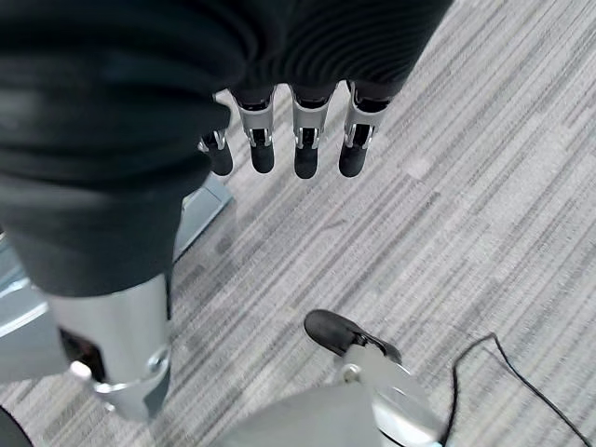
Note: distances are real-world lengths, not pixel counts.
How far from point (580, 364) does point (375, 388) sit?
0.464m

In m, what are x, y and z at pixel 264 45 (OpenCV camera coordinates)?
(-0.004, -0.043, 0.066)

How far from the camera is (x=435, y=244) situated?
1.864 feet

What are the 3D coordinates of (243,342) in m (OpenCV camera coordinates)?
(-0.078, 0.208, 0.576)

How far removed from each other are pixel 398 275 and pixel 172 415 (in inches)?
20.27

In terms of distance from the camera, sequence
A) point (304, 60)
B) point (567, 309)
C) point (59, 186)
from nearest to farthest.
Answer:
point (59, 186) → point (304, 60) → point (567, 309)

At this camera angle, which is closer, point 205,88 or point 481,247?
point 205,88

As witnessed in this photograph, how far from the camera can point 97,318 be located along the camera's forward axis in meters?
0.063

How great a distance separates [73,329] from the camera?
65mm

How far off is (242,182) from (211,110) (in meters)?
0.591

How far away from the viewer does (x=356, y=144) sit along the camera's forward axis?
170 mm

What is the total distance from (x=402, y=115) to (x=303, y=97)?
0.576m

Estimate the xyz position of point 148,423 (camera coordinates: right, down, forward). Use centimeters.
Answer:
(-26.3, 36.5, 57.2)

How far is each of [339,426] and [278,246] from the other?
434 millimetres

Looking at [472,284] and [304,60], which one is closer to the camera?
[304,60]

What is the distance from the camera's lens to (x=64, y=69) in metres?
0.038

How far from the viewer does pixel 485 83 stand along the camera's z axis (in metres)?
0.610

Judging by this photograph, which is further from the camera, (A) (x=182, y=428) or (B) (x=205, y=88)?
(A) (x=182, y=428)

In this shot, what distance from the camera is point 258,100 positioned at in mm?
139

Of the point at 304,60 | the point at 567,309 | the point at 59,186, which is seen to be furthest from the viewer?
the point at 567,309

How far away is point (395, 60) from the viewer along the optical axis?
8.8 centimetres

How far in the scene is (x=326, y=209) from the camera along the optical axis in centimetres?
60.6

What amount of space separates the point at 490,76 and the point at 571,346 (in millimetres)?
544
